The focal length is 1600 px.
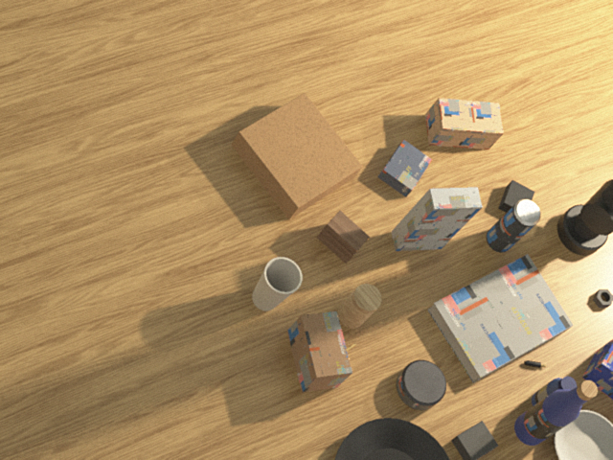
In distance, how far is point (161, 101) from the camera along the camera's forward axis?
290.6 cm

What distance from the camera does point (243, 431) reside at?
2694mm

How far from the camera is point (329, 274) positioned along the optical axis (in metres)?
2.870

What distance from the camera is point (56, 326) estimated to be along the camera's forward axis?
8.742ft

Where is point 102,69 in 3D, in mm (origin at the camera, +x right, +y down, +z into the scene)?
(-371, -291, 2893)

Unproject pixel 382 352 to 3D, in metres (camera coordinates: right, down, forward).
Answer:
(0.135, 0.217, 2.840)

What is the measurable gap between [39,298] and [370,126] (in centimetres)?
73.7

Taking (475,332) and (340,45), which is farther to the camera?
(340,45)

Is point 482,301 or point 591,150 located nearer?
point 482,301

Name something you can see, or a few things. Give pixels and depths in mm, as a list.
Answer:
- block (514, 195): 3034 mm
- nut (605, 295): 3034 mm

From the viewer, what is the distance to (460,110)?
302.3 cm

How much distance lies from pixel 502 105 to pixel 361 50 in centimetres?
30.3

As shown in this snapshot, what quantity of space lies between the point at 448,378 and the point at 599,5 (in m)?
0.944

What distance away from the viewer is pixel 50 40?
2883mm

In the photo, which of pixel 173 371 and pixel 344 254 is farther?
pixel 344 254

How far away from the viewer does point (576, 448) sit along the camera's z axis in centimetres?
288.1

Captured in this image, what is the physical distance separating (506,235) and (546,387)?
294 millimetres

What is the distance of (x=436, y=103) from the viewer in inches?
119.26
